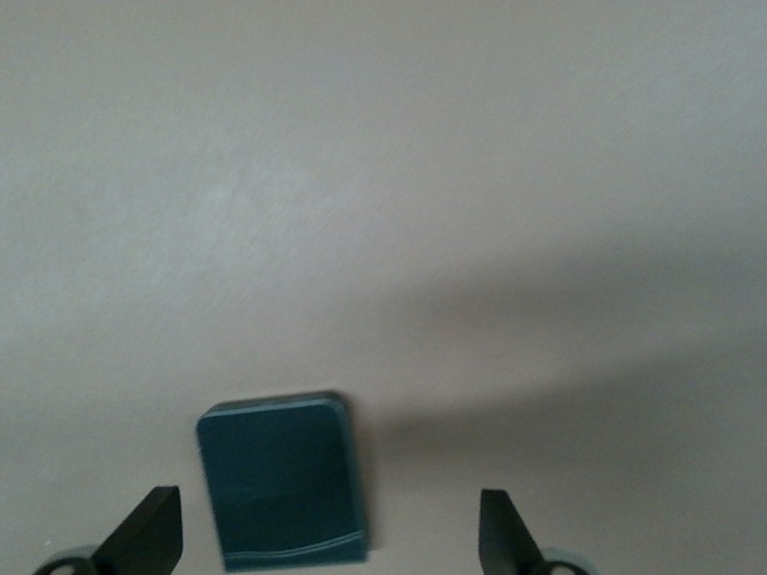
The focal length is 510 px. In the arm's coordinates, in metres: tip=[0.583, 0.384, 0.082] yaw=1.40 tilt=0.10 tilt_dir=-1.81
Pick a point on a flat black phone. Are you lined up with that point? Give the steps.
Flat black phone: at (284, 483)
Going straight down, the gripper lands at: (362, 421)
Offset right in the picture ~ -0.036 m
Offset up in the picture ~ -0.027 m
Picture right, in the arm's axes = (cos(yaw), sin(yaw)) = (cos(1.40), sin(1.40)) = (0.170, 0.985)
Picture up, in the arm's axes = (-sin(yaw), cos(yaw)) = (-0.985, 0.170)
Move = offset right * picture right + offset up * picture up = -0.036 * (0.170, 0.985) + (-0.027) * (-0.985, 0.170) = (0.020, -0.040) m
Target = tip + move = (0.583, 0.384) + (0.020, -0.040) = (0.603, 0.344) m
Distance to move = sqrt(0.020**2 + (-0.040)**2) = 0.045 m
Lined up (within 0.02 m)? 0.045 >= 0.02, so no
